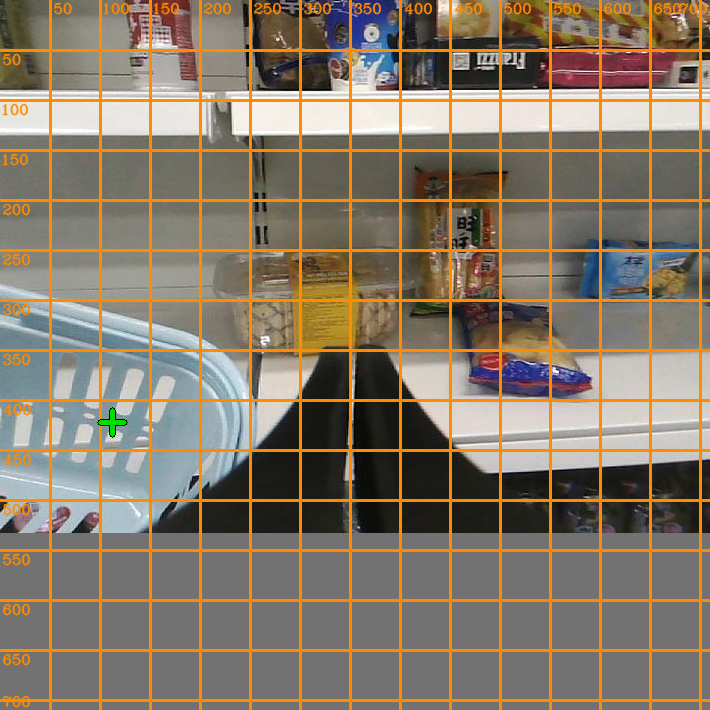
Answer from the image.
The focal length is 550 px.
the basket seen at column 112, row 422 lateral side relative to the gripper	left
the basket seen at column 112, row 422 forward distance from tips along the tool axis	0.156 m
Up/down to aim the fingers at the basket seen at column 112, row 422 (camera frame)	down
